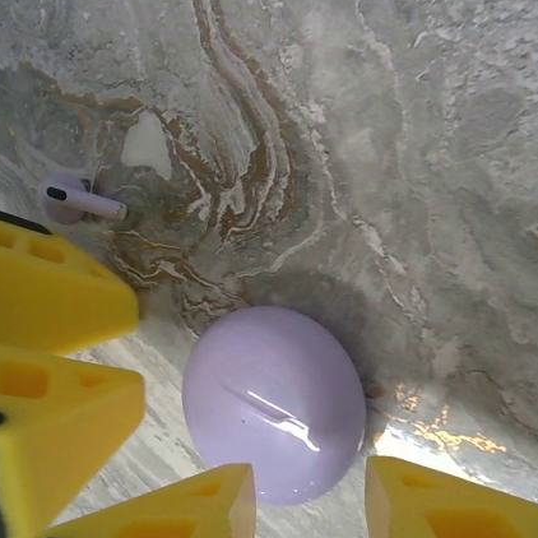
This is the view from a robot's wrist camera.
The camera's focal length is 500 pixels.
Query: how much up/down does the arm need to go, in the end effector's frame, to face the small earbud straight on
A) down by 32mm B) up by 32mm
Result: B
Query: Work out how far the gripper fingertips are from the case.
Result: 20mm
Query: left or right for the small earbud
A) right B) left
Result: B
